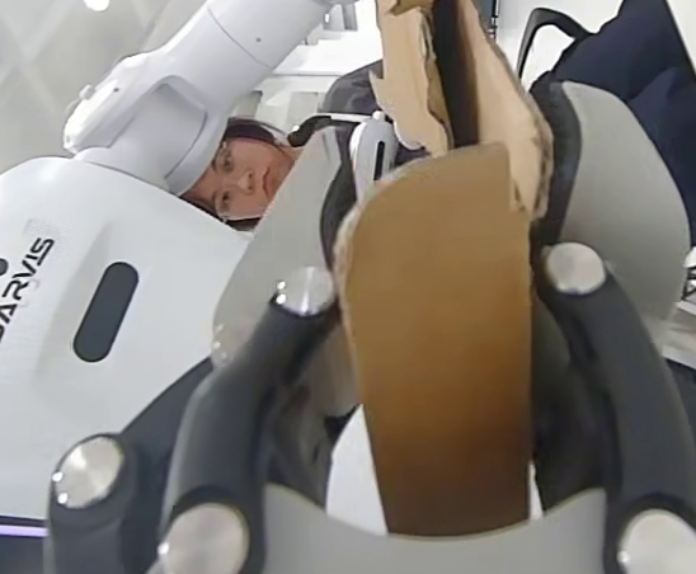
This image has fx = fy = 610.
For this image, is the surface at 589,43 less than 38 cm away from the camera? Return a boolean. false
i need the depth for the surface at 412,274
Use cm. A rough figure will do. Its depth is about 8 cm.
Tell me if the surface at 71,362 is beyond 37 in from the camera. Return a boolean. false
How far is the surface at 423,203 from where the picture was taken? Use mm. Maybe 74 mm.
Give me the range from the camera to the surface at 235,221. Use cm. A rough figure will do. 102 cm, roughly.
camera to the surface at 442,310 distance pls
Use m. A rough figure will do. I'd estimate 0.08 m.
